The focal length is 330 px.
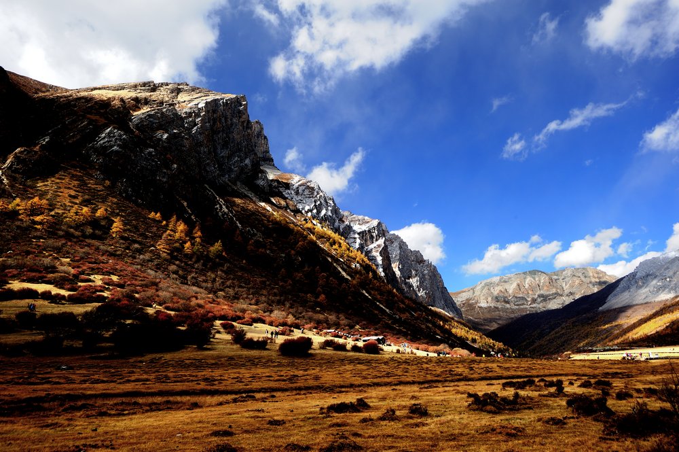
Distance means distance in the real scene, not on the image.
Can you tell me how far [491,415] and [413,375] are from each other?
1678 cm

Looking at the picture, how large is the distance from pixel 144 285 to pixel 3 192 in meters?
31.0

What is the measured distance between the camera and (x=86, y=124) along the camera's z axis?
77.4m

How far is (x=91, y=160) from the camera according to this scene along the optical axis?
236 ft

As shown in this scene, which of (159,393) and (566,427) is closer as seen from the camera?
(566,427)

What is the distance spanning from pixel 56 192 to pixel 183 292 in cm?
3282

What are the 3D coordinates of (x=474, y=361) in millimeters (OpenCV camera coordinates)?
(19409, 19458, 47438)

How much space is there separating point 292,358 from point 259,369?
623 centimetres

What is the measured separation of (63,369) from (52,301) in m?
14.8

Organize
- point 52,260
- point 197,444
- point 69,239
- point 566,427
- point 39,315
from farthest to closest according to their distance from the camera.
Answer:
point 69,239 > point 52,260 > point 39,315 > point 566,427 > point 197,444

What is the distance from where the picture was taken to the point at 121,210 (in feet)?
214

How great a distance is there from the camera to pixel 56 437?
41.6 ft

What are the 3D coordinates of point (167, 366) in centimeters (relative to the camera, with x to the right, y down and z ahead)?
(-1397, 1135, 2688)

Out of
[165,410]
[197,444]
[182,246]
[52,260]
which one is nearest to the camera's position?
[197,444]

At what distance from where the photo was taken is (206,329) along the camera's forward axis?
34.8 meters

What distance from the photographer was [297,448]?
40.7ft

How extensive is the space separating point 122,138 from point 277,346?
66.6 metres

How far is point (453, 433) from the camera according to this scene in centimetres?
1442

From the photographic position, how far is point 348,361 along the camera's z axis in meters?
38.0

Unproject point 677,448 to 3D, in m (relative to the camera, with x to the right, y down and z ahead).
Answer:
(11.21, 7.37, 10.98)

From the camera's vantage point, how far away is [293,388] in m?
25.3

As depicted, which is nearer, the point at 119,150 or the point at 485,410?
the point at 485,410
